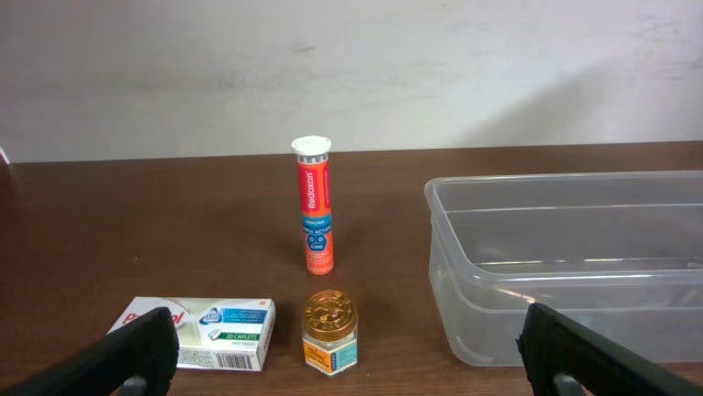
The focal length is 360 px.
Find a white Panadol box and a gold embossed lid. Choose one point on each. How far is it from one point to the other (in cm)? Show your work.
White Panadol box: at (223, 326), depth ≈ 26.6 cm
Gold embossed lid: at (331, 319), depth ≈ 24.5 cm
Gap across the image ≈ 8.3 cm
Depth gap = 26.6 - 24.5 = 2.1 cm
Total distance = sqrt(gap across the image^2 + depth gap^2) = sqrt(8.3^2 + 2.1^2) = 8.6 cm
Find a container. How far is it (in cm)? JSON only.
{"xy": [311, 146], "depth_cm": 29.1}
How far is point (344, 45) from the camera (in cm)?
54.3
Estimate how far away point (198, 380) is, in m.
0.259
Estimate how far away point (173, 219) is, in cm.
44.6
